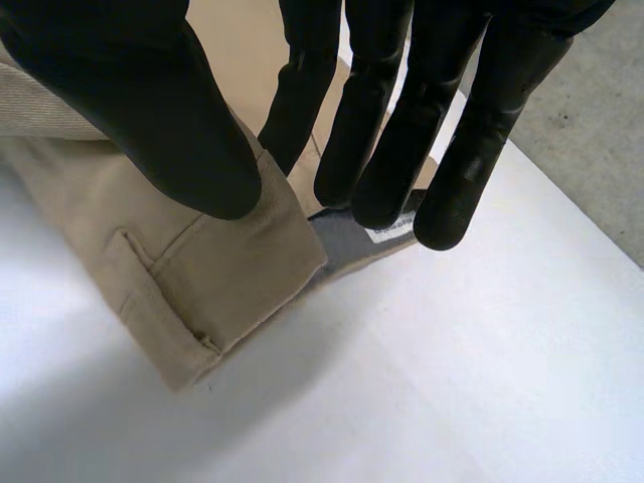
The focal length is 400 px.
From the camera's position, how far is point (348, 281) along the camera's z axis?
0.26 m

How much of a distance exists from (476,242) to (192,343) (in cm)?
29.3

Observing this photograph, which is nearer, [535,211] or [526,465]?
[526,465]

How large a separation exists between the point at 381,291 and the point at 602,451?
0.680 ft

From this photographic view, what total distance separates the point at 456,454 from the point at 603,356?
245mm

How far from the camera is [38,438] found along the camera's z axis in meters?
0.14

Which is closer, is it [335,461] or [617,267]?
[335,461]

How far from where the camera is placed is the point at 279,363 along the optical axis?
0.652 feet

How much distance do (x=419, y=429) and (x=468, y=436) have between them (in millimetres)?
37

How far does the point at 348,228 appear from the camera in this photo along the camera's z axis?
286 millimetres

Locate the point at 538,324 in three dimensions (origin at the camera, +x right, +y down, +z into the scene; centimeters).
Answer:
(19.3, 7.6, 34.6)

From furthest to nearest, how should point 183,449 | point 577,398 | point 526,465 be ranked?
point 577,398 > point 526,465 > point 183,449

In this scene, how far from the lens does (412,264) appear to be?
30.3 centimetres

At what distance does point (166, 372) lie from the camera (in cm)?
16.9

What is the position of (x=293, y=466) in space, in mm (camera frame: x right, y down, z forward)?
(-11, 100, 173)

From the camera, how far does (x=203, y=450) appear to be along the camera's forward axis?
16.0 centimetres

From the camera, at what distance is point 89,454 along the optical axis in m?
0.14

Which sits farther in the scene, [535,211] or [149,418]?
[535,211]

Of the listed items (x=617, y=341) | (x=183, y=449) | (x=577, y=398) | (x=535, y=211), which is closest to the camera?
(x=183, y=449)

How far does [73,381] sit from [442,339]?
8.46 inches

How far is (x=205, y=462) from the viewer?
0.517 ft

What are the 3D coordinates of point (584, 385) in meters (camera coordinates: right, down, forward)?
(0.221, 0.123, 0.326)

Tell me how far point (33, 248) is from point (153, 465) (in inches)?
4.22
